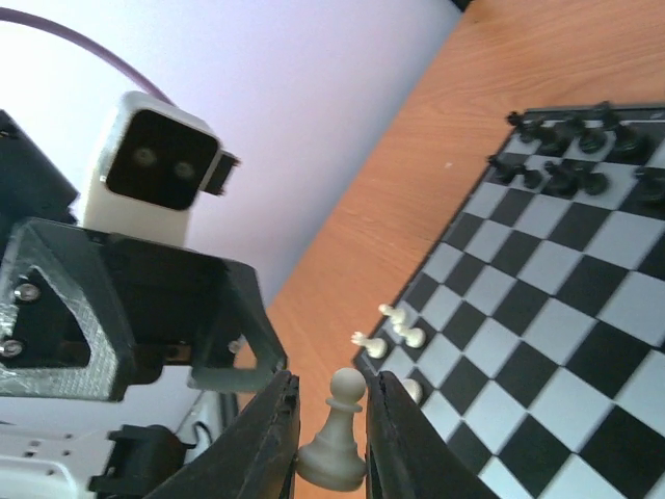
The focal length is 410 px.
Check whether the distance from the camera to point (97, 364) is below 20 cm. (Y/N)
Y
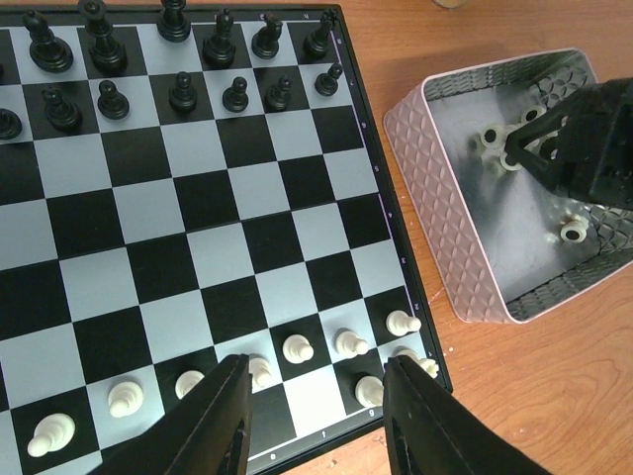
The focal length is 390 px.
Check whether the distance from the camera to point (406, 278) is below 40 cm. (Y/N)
Y
